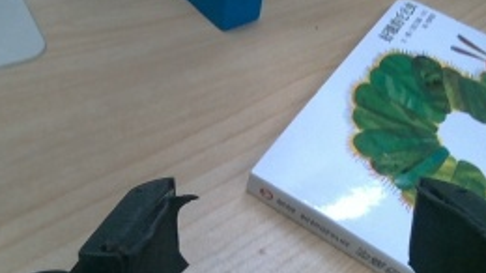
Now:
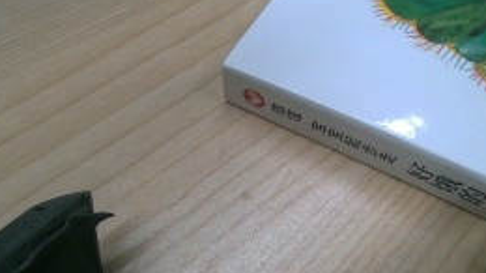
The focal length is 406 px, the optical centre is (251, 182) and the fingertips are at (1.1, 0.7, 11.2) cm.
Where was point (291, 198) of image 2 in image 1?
[288, 257]
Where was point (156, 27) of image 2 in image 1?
[207, 128]
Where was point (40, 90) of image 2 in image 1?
[128, 164]
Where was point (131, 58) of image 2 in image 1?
[190, 149]
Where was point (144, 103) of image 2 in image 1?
[198, 183]
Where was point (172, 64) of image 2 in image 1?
[217, 157]
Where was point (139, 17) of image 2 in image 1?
[196, 120]
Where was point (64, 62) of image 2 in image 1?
[144, 146]
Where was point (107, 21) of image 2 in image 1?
[174, 120]
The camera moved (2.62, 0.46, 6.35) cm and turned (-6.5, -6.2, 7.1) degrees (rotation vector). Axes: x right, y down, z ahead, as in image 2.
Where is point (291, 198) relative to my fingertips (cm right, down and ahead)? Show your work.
Same point in image 1: (288, 257)
Lens distortion: small
Without the rotation = (288, 257) rotated by (6.5, 6.2, -7.1) degrees = (338, 203)
Disparity in x = 338 − 291 = 47 px
Pixels from centre = 338 − 251 = 87 px
Depth = (focal length × move right − pixels from centre × move ahead) ÷ disparity = (406 × 2.62 − 87 × 6.35) ÷ 47 = (1063.72 − 552.45) ÷ 47 = 511.27 ÷ 47 = 10.9 cm
Right of the camera = (x − centre x) × depth ÷ focal length = (291 − 251) × 10.9 ÷ 406 = 1.1 cm
Down from the camera = (y − centre y) × depth ÷ focal length = (198 − 182) × 10.9 ÷ 406 = 0.4 cm
From the fingertips = (right, down, depth) − fingertips = (1.1, 0.4, 10.9) − (1.1, 0.7, 11.2) = (0.0, -0.3, -0.3) cm
Between the fingers? yes
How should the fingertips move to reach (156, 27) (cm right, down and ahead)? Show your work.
Same point in image 1: (207, 128)
Lens distortion: small
Without the rotation = (207, 128) rotated by (6.5, 6.2, -7.1) degrees = (241, 84)
Disparity in x = 241 − 156 = 85 px
Pixels from centre = 241 − 251 = -10 px
Depth = (focal length × move right − pixels from centre × move ahead) ÷ disparity = (406 × 2.62 − (-10) × 6.35) ÷ 85 = (1063.72 − (-63.5)) ÷ 85 = 1127.22 ÷ 85 = 13.3 cm
Right of the camera = (x − centre x) × depth ÷ focal length = (156 − 251) × 13.3 ÷ 406 = -3.1 cm
Down from the camera = (y − centre y) × depth ÷ focal length = (27 − 182) × 13.3 ÷ 406 = -5.1 cm
From the fingertips = (right, down, depth) − fingertips = (-3.1, -5.1, 13.3) − (1.1, 0.7, 11.2) = (-4.2, -5.8, 2.1) cm
Between the fingers? no
